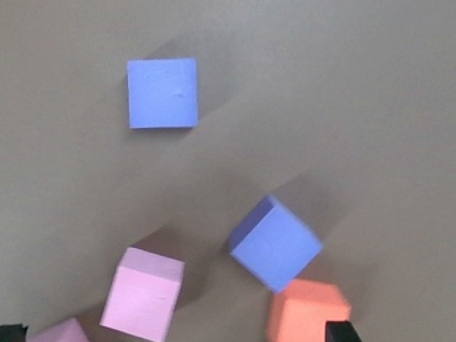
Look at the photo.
Scrolling through this picture from its lower end, which of the pink block located at [141, 303] or the purple matte foam cube located at [272, 242] do you come across first?
=> The pink block
If y grows downward from the top of the photo, does the pink block located at [141, 303] have a smaller y than the purple matte foam cube located at [272, 242]?
=> No
In the camera view, does sliding the orange block located at [303, 306] away from the pink block located at [141, 303] mean moving it right or left?
=> Right
After a horizontal flip of the picture, which one should I tell a viewer is the rightmost, the pink block located at [141, 303] or the orange block located at [303, 306]?
=> The pink block
